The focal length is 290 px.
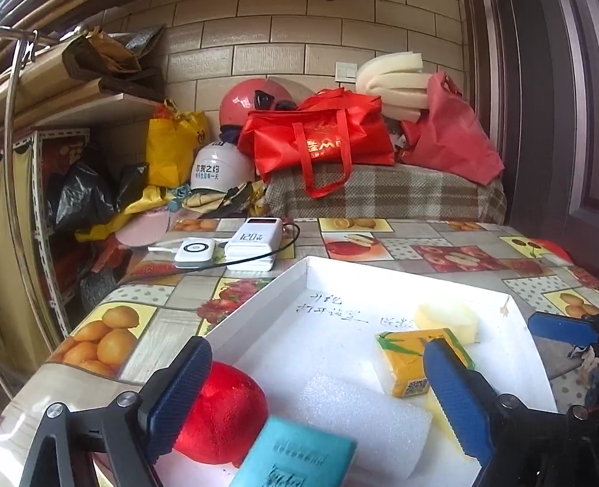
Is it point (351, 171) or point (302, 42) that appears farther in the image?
point (302, 42)

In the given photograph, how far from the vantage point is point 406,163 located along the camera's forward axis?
0.830m

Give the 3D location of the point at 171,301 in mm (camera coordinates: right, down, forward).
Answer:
(-153, 65, 310)

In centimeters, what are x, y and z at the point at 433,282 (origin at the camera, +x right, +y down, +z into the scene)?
(14.3, 4.0, 28.0)

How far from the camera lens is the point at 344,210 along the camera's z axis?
0.768 m

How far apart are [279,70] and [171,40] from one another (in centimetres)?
48.5

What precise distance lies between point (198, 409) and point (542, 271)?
56.7cm

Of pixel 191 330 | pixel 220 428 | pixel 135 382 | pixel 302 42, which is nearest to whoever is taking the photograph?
pixel 220 428

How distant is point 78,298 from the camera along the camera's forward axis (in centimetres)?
81.0

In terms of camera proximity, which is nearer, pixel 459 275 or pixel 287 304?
pixel 287 304

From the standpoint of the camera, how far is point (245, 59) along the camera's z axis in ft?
3.018

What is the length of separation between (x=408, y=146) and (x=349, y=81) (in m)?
0.371

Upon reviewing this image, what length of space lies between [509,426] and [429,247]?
49.0 cm

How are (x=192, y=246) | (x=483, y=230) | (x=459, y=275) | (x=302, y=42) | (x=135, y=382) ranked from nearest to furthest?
(x=135, y=382) < (x=459, y=275) < (x=192, y=246) < (x=483, y=230) < (x=302, y=42)

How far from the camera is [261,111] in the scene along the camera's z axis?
28.28 inches

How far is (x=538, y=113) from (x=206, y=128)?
3.700 ft

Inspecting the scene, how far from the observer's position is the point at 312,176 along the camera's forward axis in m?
0.713

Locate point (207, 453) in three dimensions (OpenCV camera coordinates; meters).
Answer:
(-0.048, 0.103, 0.110)

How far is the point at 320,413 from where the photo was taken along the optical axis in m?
0.150

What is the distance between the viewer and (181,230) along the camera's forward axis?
566mm

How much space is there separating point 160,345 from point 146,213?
0.691m

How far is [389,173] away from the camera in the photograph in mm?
736

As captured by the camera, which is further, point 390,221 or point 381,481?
point 390,221
